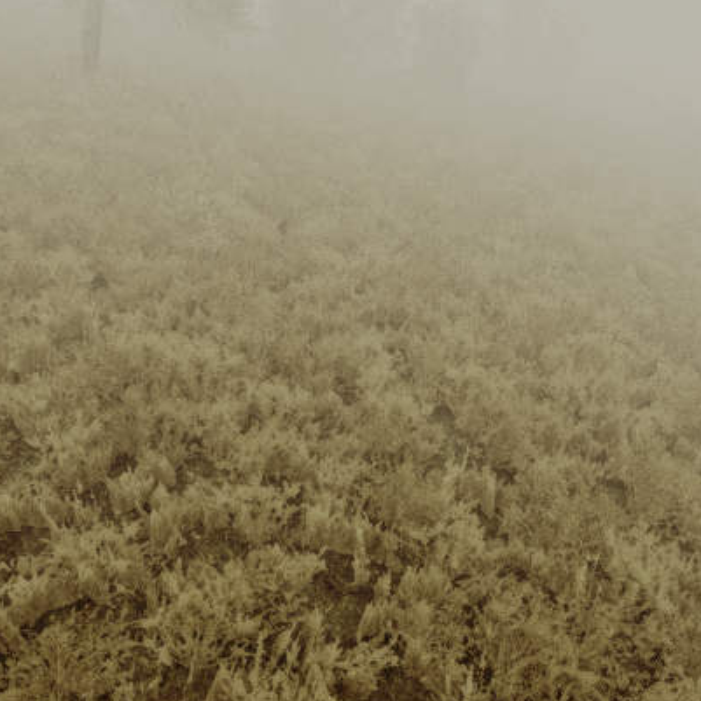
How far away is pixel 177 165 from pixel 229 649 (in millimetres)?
8817

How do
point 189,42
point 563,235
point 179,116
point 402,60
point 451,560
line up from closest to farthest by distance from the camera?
point 451,560 → point 563,235 → point 179,116 → point 189,42 → point 402,60

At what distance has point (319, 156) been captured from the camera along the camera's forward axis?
34.7 feet

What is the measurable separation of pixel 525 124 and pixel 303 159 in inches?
509

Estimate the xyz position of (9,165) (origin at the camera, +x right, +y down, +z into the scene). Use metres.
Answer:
(-5.01, -2.79, 8.57)

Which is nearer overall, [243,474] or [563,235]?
[243,474]

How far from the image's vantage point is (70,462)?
13.4 ft

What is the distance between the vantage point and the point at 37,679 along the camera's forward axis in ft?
10.0

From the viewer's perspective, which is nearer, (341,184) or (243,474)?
(243,474)

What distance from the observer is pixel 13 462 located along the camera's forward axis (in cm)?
444

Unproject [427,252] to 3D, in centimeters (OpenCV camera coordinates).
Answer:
(114, -144, 793)

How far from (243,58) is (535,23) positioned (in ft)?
84.1

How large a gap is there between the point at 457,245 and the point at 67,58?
40.7 ft

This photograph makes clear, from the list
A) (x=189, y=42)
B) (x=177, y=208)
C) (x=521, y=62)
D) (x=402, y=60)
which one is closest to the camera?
(x=177, y=208)

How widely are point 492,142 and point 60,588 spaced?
14473mm

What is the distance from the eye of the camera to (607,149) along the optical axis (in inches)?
699

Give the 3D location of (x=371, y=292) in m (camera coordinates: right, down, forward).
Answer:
(0.28, -0.73, 6.82)

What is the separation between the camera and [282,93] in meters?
15.8

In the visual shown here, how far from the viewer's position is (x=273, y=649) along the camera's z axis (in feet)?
11.1

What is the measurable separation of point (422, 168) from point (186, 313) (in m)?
7.63

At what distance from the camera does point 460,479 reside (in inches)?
182

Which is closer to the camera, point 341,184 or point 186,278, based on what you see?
point 186,278

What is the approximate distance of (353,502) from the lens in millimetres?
4201
